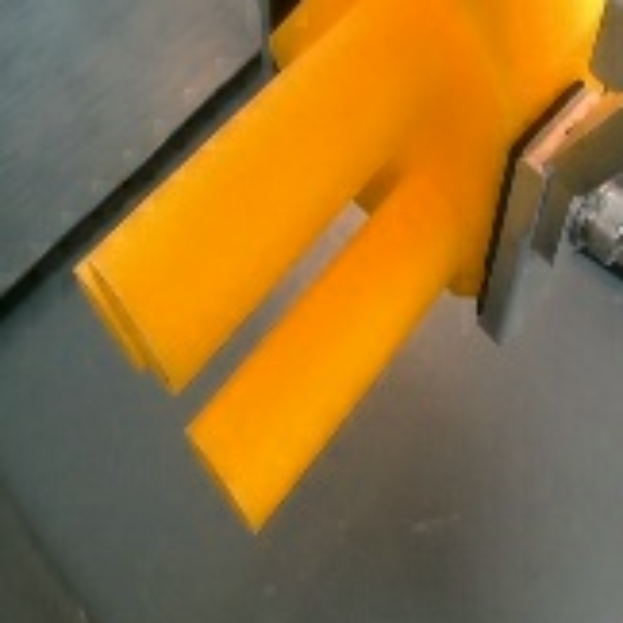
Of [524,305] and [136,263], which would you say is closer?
[136,263]

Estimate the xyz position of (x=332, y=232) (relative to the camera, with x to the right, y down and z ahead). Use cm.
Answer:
(1.0, -2.6, 26.5)

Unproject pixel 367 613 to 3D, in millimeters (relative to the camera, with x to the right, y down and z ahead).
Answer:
(18, 73, 193)

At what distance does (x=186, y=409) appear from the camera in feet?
0.76

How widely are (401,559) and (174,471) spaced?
84 millimetres

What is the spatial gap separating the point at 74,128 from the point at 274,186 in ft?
0.67

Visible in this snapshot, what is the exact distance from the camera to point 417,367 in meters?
0.23

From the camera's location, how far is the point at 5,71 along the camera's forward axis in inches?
10.04

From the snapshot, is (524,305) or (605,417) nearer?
(524,305)

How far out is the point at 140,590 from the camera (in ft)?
0.67

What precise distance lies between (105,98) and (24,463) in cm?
12.3

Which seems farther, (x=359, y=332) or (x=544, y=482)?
(x=544, y=482)

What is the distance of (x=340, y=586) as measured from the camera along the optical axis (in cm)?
19.8

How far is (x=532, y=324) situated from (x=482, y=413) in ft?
0.12

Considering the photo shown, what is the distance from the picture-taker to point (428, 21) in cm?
10.2

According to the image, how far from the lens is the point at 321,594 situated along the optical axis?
19.8 centimetres

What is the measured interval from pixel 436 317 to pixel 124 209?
147mm

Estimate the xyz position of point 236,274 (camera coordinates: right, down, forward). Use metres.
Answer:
(-0.011, -0.004, 0.092)

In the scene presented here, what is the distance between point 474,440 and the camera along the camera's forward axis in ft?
0.71

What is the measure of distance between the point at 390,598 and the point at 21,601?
0.11 metres

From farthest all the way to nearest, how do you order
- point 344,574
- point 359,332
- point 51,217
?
point 51,217 > point 344,574 > point 359,332

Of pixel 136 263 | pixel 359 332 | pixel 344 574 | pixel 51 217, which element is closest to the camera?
pixel 136 263

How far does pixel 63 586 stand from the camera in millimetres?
206
